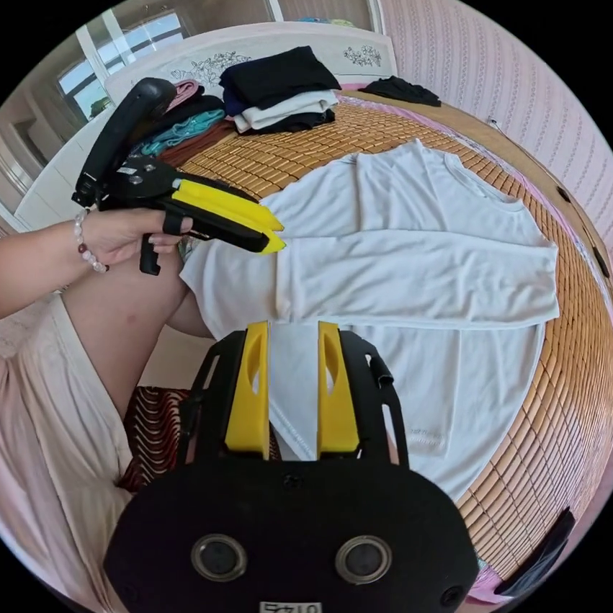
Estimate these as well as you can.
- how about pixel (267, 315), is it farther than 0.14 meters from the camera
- yes
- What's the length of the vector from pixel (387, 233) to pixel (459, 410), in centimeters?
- 28.9 centimeters
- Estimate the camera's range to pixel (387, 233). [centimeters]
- 32.0 centimeters
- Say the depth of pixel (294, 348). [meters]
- 0.264 meters
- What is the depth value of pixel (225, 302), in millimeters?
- 317 millimeters
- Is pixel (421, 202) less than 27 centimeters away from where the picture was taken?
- no
